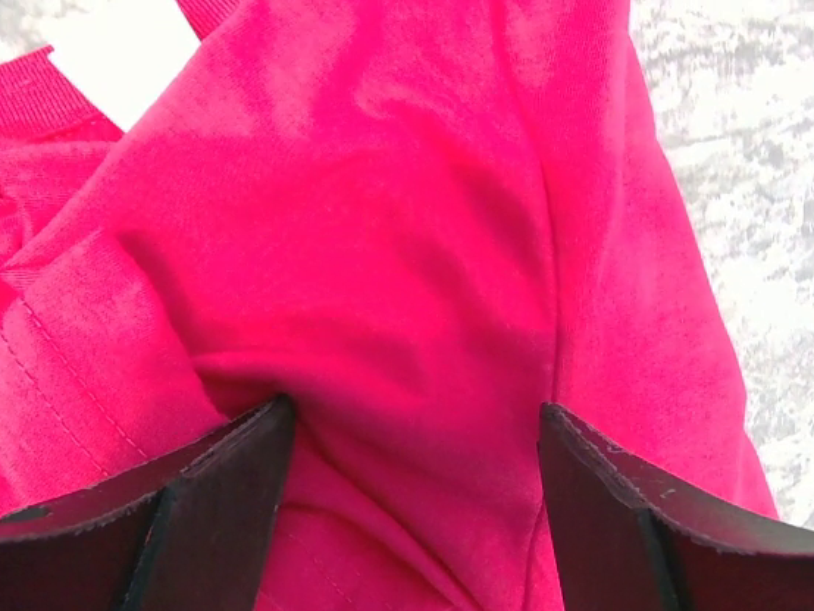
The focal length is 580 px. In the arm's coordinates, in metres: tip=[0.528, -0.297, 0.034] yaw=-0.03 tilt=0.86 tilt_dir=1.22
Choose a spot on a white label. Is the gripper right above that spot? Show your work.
White label: at (124, 50)
Going straight down, the gripper lands at: (411, 412)
Offset right in the image ~ -0.068 m
Offset up in the image ~ 0.086 m
Image right, in the arm's axes = (cos(yaw), sin(yaw)) = (cos(-0.03), sin(-0.03)) = (1.000, -0.030)
Image up, in the arm's axes = (-sin(yaw), cos(yaw)) = (0.030, 1.000)
Move = offset right * image right + offset up * image up = -0.068 * (1.000, -0.030) + 0.086 * (0.030, 1.000) = (-0.065, 0.088) m
New position = tip + move = (0.528, -0.297) + (-0.065, 0.088) = (0.463, -0.209) m
Length of the move = sqrt((-0.065)**2 + 0.088**2) = 0.109 m
Lined up (within 0.02 m)? 0.109 >= 0.02, so no
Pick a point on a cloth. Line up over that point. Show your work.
Cloth: at (395, 209)
Going straight down, the gripper lands at: (411, 412)
Offset right in the image ~ -0.005 m
Offset up in the image ~ 0.052 m
Image right, in the arm's axes = (cos(yaw), sin(yaw)) = (cos(-0.03), sin(-0.03)) = (1.000, -0.030)
Image up, in the arm's axes = (-sin(yaw), cos(yaw)) = (0.030, 1.000)
Move = offset right * image right + offset up * image up = -0.005 * (1.000, -0.030) + 0.052 * (0.030, 1.000) = (-0.003, 0.052) m
New position = tip + move = (0.528, -0.297) + (-0.003, 0.052) = (0.525, -0.245) m
Length of the move = sqrt((-0.003)**2 + 0.052**2) = 0.052 m
Lined up already (within 0.02 m)? 0.052 >= 0.02, so no
